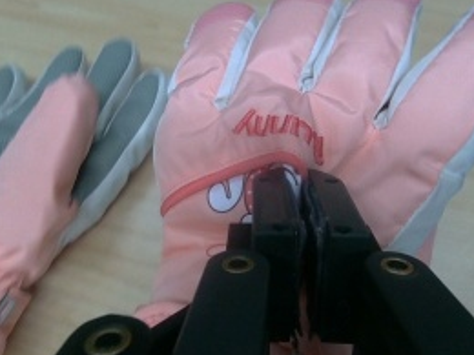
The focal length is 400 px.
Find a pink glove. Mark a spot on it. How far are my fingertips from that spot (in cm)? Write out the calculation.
Where the fingertips would meet: at (285, 208), depth ~ 11.2 cm
Pink glove: at (296, 90), depth ~ 16.0 cm
Ahead = object depth - fingertip depth = 16.0 - 11.2 = 4.8 cm
Right of the fingertips ~ 0.8 cm
Down from the fingertips ~ -4.5 cm
Distance = sqrt(ahead**2 + right**2 + down**2) = sqrt(4.8**2 + 0.8**2 + (-4.5)**2) = 6.6 cm
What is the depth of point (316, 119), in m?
0.15
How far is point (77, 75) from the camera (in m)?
0.20
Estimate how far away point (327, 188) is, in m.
0.10
